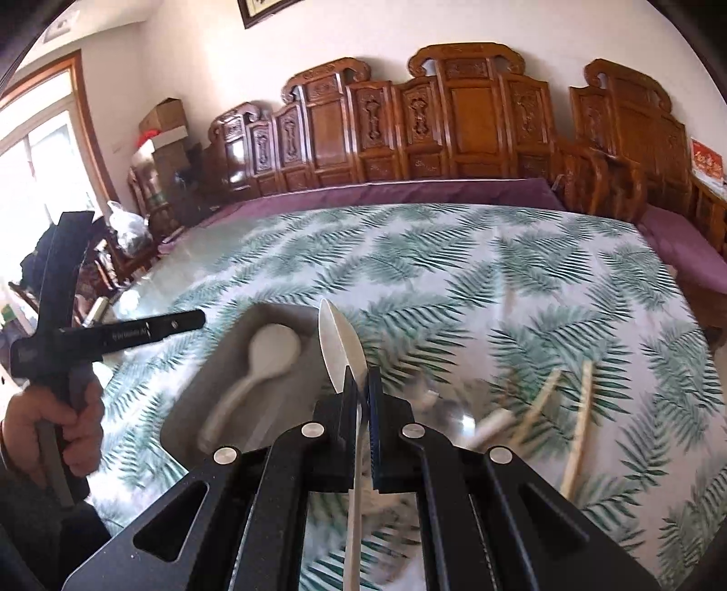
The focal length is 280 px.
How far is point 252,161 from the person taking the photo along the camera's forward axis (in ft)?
4.78

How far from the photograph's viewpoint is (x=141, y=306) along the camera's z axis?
553 millimetres

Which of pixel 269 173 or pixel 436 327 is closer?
pixel 436 327

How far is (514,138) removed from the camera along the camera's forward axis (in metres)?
0.87

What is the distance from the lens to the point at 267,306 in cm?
32.6

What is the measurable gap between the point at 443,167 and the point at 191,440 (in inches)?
48.95

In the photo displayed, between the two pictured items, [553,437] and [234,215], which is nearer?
[553,437]

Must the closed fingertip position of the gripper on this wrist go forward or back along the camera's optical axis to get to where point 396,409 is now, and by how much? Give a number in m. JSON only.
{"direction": "back", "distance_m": 0.037}

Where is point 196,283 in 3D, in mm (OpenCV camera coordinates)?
(-373, -53, 552)

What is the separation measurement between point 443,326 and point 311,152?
1.33 metres

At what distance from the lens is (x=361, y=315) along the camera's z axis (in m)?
0.35

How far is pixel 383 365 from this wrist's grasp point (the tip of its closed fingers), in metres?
0.16

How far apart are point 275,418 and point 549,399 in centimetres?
24.7

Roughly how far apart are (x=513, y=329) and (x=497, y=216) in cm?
31.2

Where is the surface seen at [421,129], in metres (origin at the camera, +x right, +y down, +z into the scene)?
(0.262, -0.775, 1.026)

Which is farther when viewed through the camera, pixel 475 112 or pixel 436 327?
pixel 475 112

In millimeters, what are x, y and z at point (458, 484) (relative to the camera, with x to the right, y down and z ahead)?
(24, 44, 56)

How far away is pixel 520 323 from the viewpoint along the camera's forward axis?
0.933ft

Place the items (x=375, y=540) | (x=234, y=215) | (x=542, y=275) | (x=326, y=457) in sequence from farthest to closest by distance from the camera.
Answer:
(x=234, y=215), (x=542, y=275), (x=375, y=540), (x=326, y=457)

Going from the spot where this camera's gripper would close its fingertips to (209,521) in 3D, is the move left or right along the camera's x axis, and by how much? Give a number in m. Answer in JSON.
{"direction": "left", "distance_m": 0.034}

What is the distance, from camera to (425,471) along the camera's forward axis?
0.06 m

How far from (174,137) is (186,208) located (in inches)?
22.99

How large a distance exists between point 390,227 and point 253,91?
1503 mm

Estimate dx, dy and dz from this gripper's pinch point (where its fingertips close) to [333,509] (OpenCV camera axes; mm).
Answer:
(-24, 126, 51)

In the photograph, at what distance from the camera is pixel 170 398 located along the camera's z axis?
30.2 cm

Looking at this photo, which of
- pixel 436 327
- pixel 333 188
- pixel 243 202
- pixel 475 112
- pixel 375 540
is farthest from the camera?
pixel 243 202

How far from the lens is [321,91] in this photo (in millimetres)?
1090
